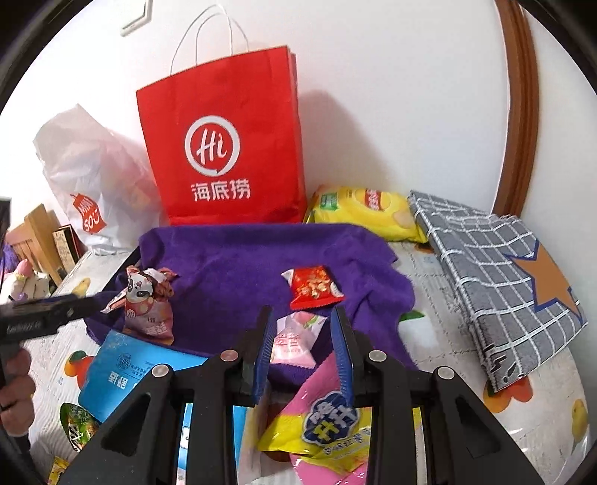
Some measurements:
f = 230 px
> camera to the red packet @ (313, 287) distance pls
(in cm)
Around 24 cm.
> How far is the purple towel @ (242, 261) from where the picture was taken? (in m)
Roughly 0.31 m.
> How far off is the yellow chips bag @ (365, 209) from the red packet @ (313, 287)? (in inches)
Approximately 6 in.
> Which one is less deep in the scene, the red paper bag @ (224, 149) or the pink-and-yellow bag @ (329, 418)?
It looks like the pink-and-yellow bag is nearer.
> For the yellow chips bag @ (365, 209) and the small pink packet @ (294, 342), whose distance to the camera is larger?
The yellow chips bag is farther.
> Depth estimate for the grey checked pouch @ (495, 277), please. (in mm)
Around 227 mm.
